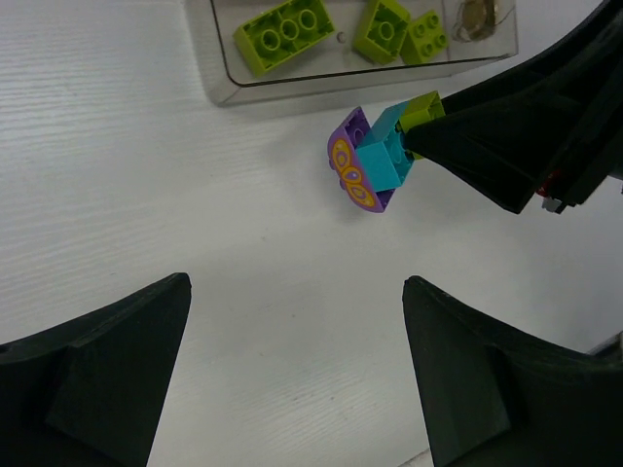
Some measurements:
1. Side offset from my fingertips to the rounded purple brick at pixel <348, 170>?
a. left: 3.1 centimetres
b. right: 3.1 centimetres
b. right: 3.1 centimetres
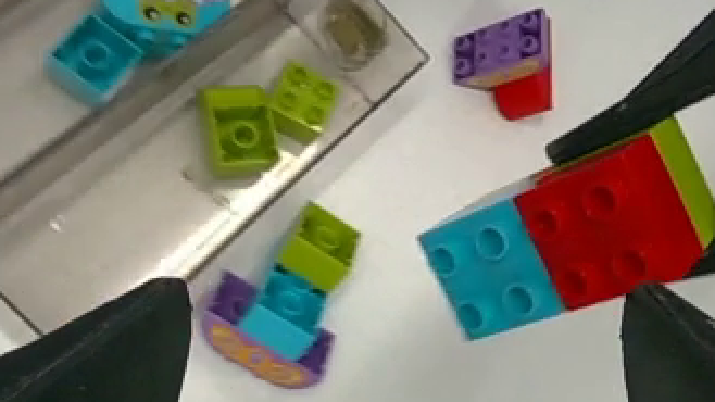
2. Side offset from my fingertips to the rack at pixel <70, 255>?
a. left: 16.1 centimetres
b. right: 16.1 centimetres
a. left: 16.1 centimetres
